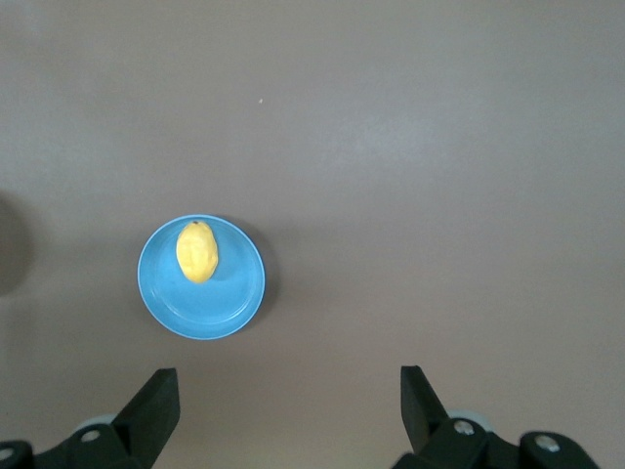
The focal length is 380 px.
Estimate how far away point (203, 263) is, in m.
0.539
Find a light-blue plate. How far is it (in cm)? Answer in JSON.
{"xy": [213, 308], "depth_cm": 60.2}
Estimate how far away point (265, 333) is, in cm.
61.4
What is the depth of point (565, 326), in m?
0.601
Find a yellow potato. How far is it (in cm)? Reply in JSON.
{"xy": [196, 246], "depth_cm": 53.2}
